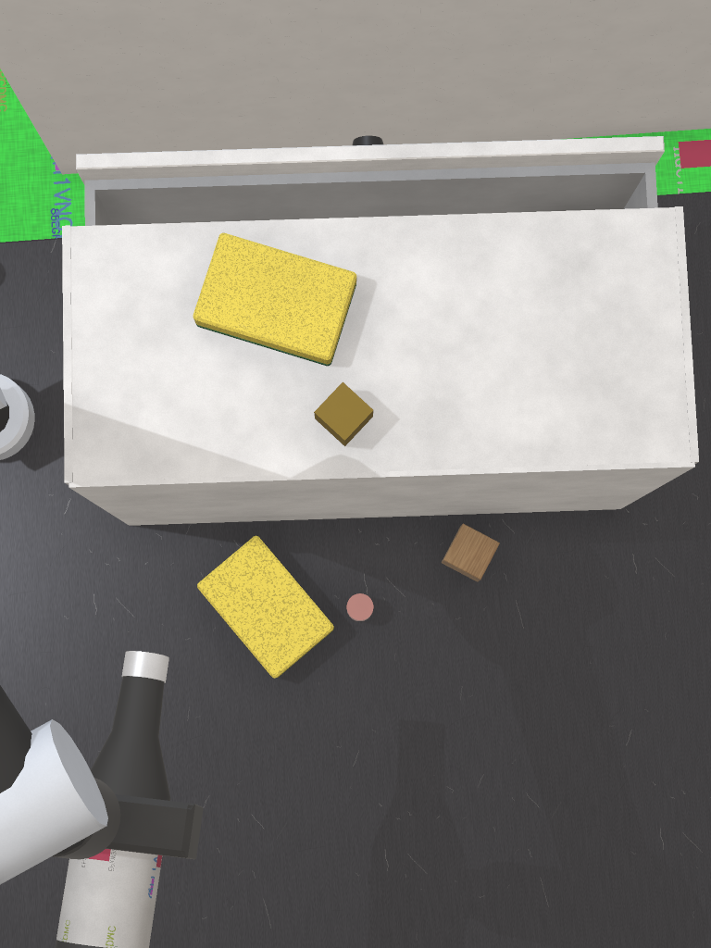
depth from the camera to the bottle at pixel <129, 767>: 0.99 m
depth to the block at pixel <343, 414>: 1.08 m
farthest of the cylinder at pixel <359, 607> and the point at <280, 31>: The point at <280, 31>
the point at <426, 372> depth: 1.11 m
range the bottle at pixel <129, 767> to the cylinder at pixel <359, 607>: 0.41 m
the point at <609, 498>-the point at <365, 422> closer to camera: The point at <365, 422>
